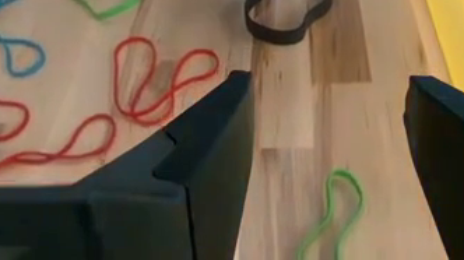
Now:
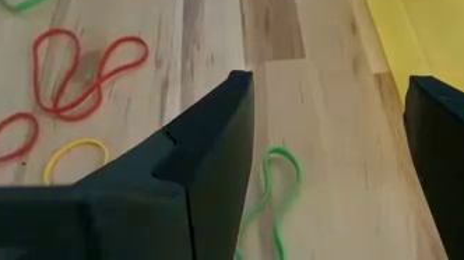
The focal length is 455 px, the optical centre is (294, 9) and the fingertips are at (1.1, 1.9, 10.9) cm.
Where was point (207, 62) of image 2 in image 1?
[275, 79]
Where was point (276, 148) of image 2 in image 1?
[339, 171]
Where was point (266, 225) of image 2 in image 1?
[327, 249]
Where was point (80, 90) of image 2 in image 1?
[155, 96]
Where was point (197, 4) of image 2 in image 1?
[267, 23]
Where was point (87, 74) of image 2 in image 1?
[161, 82]
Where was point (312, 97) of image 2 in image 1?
[377, 122]
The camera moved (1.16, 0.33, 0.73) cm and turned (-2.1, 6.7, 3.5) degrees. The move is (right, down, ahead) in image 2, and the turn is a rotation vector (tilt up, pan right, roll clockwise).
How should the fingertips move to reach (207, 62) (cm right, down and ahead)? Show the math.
Same point in image 1: (275, 79)
Lens distortion: small
Without the rotation = (275, 79) rotated by (2.1, -6.7, -3.5) degrees = (225, 65)
Shift in x = 225 - 207 = 18 px
Pixels from centre = 225 - 294 = -69 px
Depth = (focal length · move right - pixels from centre · move ahead) / shift = (455 · 1.16 - (-69) · 0.73) / 18 = (527.8 - (-50.37)) / 18 = 578.17 / 18 = 32.1 cm
Right of the camera = (x - centre x) · depth / focal length = (207 - 294) · 32.1 / 455 = -6.1 cm
Down from the camera = (y - centre y) · depth / focal length = (62 - 9) · 32.1 / 455 = 3.7 cm
Offset = (right, down, depth) - fingertips = (-6.1, 3.7, 32.1) - (1.1, 1.9, 10.9) = (-7.2, 1.8, 21.2) cm
If I closed now, would that point be between the fingertips? no
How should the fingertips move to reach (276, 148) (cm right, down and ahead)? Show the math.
Same point in image 1: (339, 171)
Lens distortion: small
Without the rotation = (339, 171) rotated by (2.1, -6.7, -3.5) degrees = (295, 150)
Shift in x = 295 - 276 = 19 px
Pixels from centre = 295 - 294 = 1 px
Depth = (focal length · move right - pixels from centre · move ahead) / shift = (455 · 1.16 - 1 · 0.73) / 19 = (527.8 - 0.73) / 19 = 527.07 / 19 = 27.7 cm
Right of the camera = (x - centre x) · depth / focal length = (276 - 294) · 27.7 / 455 = -1.1 cm
Down from the camera = (y - centre y) · depth / focal length = (148 - 9) · 27.7 / 455 = 8.5 cm
Offset = (right, down, depth) - fingertips = (-1.1, 8.5, 27.7) - (1.1, 1.9, 10.9) = (-2.2, 6.6, 16.8) cm
If I closed now, would that point be between the fingertips? no
